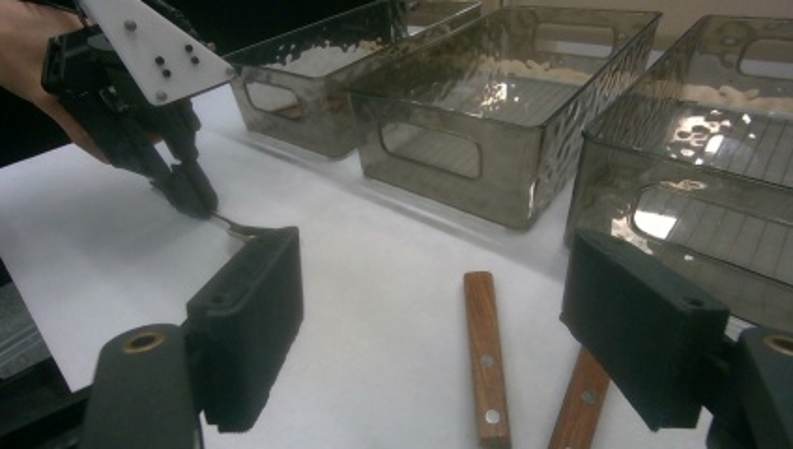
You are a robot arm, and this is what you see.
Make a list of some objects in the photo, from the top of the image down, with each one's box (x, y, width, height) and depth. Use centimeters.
clear gray plastic bin: [226, 0, 253, 157], 35.2 cm
clear gray plastic bin: [350, 6, 310, 222], 26.2 cm
clear gray plastic bin: [567, 17, 226, 314], 17.5 cm
wooden handle utensil: [464, 271, 47, 178], 19.2 cm
wooden handle utensil: [548, 348, 62, 101], 17.4 cm

